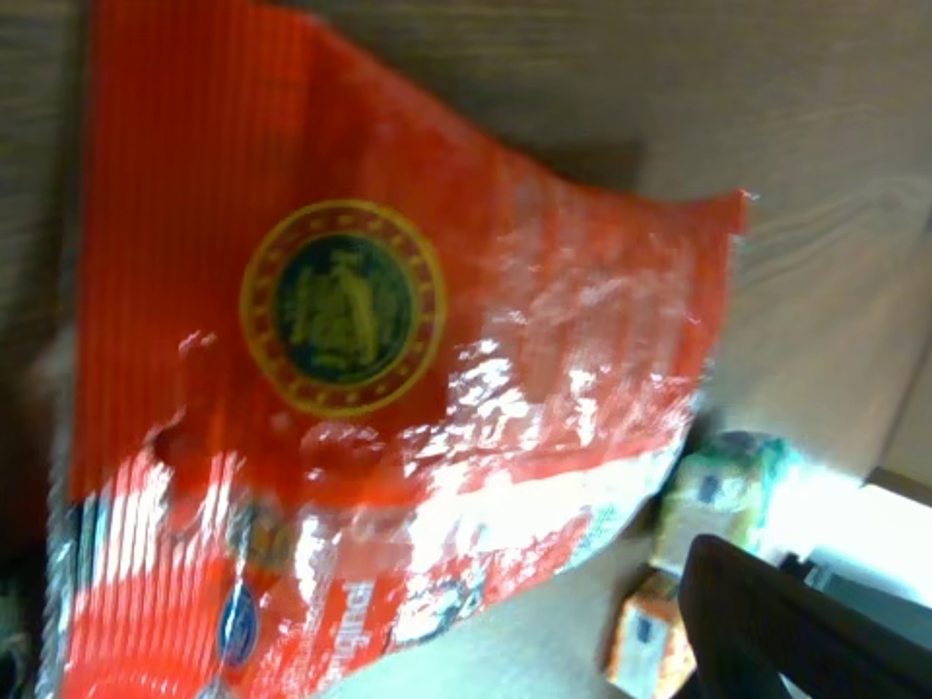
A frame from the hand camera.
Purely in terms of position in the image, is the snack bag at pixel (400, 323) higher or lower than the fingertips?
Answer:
In the image, the snack bag at pixel (400, 323) appears higher than the fingertips.
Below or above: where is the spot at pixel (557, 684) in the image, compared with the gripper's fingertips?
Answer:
The spot at pixel (557, 684) appears below the gripper's fingertips in the image.
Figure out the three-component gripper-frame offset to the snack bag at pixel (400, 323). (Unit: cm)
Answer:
Approximately 0.5 centimeters to the right, 3.6 centimeters up and 1.1 centimeters forward.
